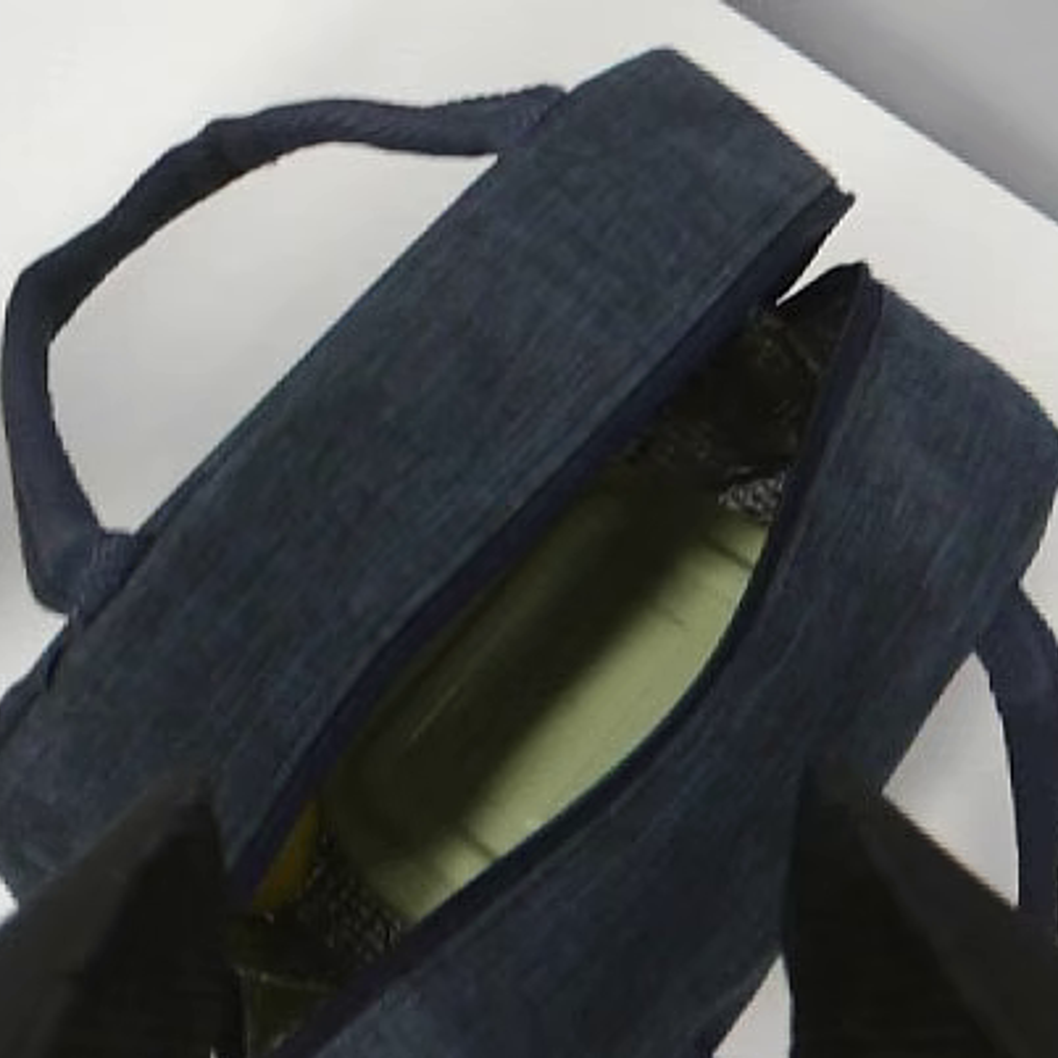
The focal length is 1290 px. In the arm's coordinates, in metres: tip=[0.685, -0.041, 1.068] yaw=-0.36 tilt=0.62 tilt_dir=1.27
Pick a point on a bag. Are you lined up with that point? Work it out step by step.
Bag: at (572, 427)
Spot straight below the gripper: (514, 848)
Gap right in the image: about 0.011 m
Gap up in the image: about 0.073 m
Image right, in the arm's axes = (cos(yaw), sin(yaw)) = (cos(-0.36), sin(-0.36)) = (0.936, -0.352)
Image up, in the arm's axes = (-sin(yaw), cos(yaw)) = (0.352, 0.936)
Move = gap right * image right + gap up * image up = 0.011 * (0.936, -0.352) + 0.073 * (0.352, 0.936) = (0.036, 0.064) m
Target = tip + move = (0.685, -0.041) + (0.036, 0.064) = (0.721, 0.023) m
Length of the move = sqrt(0.036^2 + 0.064^2) = 0.073 m
Lined up (within 0.02 m)? 0.073 >= 0.02, so no
